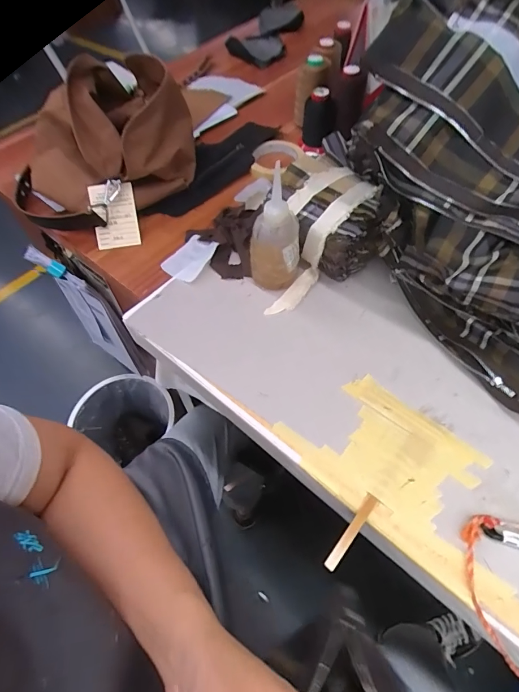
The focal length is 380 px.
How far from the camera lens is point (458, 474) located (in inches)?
15.30

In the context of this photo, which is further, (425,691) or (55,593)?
(425,691)

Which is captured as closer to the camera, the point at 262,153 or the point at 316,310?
the point at 316,310

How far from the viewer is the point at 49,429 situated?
351mm

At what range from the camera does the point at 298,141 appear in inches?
29.50

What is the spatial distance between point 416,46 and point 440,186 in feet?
0.475

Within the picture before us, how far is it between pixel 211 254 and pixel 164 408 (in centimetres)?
58.5

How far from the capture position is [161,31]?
6.677 feet

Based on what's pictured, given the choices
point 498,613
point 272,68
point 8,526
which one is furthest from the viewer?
point 272,68

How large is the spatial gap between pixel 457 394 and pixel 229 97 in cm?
74.4

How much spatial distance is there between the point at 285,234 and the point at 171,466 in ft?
1.296

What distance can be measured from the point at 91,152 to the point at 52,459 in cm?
46.1

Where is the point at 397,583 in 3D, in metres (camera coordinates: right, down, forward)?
(0.312, 0.537, 0.864)

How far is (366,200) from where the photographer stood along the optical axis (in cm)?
49.5

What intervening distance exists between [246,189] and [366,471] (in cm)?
50.6

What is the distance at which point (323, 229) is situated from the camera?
47.8 cm

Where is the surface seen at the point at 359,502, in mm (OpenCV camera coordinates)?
(98, 154, 377)

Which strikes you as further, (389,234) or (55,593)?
(389,234)

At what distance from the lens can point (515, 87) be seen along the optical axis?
0.395m

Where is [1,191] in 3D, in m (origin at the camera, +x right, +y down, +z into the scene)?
(-0.467, -0.279, 0.693)

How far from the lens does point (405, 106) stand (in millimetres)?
407

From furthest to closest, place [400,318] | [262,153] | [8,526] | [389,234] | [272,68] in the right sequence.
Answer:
[272,68] → [262,153] → [400,318] → [389,234] → [8,526]

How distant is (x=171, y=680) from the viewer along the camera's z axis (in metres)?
0.236
